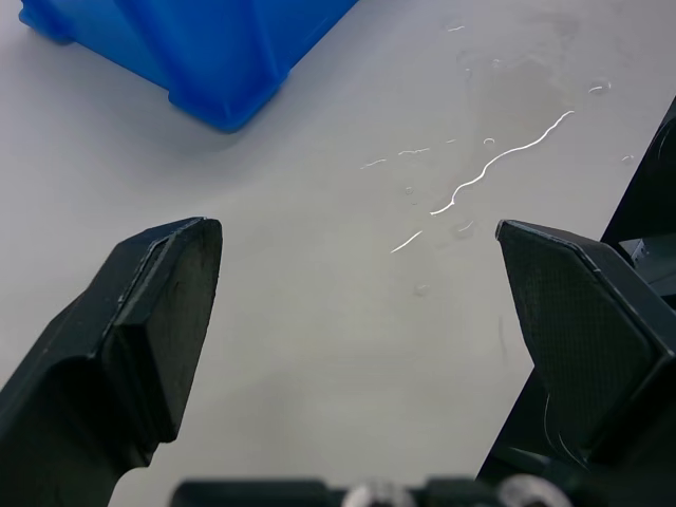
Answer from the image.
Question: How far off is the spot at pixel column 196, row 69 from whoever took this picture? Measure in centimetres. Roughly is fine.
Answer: 17

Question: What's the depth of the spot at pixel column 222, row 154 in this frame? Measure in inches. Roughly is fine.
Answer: 8

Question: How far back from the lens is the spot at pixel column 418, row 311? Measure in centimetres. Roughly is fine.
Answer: 15

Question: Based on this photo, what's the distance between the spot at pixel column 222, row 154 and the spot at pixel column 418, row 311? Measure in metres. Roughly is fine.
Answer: 0.12

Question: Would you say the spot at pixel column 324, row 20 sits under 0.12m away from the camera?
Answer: No

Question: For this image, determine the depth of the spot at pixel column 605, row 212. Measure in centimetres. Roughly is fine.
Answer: 17

